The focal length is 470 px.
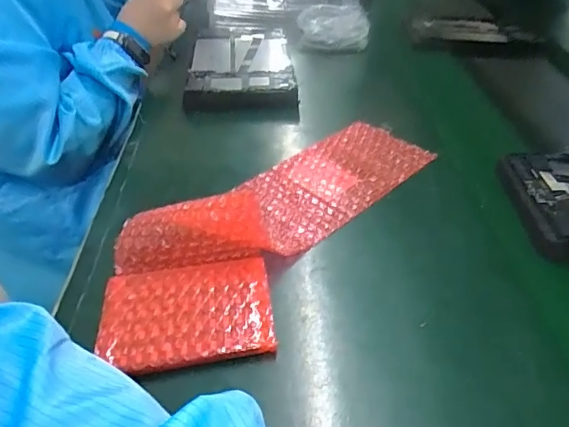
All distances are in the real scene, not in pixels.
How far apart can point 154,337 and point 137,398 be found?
7.7 cm

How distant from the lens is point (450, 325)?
0.346 m

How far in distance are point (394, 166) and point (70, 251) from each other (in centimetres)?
46.7

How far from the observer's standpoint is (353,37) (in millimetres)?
820

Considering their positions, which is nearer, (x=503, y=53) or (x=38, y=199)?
(x=38, y=199)

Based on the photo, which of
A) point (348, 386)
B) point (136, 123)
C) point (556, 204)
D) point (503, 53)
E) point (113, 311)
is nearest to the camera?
point (348, 386)

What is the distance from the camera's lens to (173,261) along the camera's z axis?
0.404 metres

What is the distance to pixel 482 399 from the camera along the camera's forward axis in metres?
0.296

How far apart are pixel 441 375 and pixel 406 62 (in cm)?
64.3

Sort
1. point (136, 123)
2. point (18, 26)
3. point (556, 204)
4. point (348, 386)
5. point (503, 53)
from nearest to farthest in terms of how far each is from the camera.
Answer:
point (348, 386) < point (556, 204) < point (18, 26) < point (136, 123) < point (503, 53)

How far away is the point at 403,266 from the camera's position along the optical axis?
392 mm

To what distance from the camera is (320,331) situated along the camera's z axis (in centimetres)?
35.5

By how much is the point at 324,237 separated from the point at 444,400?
7.27 inches

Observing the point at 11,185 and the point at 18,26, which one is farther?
the point at 11,185

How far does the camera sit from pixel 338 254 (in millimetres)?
412

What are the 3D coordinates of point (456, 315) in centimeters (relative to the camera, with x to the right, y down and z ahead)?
(13.4, 8.0, 35.1)

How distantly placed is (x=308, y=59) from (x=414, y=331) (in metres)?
0.639

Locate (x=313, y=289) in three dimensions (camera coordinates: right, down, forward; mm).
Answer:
(24, 63, 388)

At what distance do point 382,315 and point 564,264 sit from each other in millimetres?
181

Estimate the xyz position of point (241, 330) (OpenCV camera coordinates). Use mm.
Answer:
(-31, 86, 346)

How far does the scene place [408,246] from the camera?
0.407 m

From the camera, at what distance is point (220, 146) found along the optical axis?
0.592 meters

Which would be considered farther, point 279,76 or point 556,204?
point 279,76
